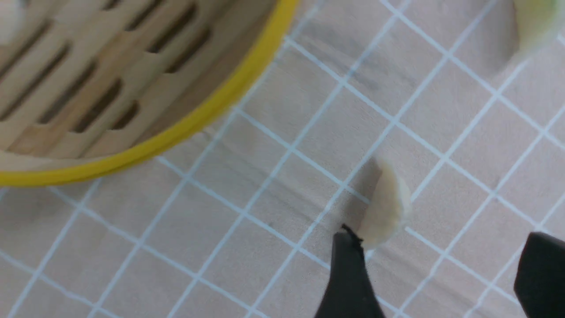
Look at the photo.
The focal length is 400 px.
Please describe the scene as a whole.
The camera looks down at a greyish surface marked with a grid of pale lines. A slotted container with a yellow rim occupies the upper left, and a small pale object lies near the dark gripper tips at the bottom. Part of a pale greenish object is visible at the upper right.
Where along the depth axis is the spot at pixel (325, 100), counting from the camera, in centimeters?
Approximately 24.5 centimeters
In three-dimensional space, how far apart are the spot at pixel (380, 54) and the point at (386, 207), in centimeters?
Approximately 9.6 centimeters
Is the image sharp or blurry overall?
The image is somewhat blurry overall.
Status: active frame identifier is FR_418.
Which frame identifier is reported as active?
The active frame identifier is FR_418.
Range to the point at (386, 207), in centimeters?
Approximately 25.6 centimeters
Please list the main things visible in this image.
A slotted yellow-rimmed container, a small pale object, a pale greenish object, dark gripper tips and a tiled surface.
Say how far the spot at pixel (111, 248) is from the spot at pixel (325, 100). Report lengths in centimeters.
Approximately 15.9 centimeters
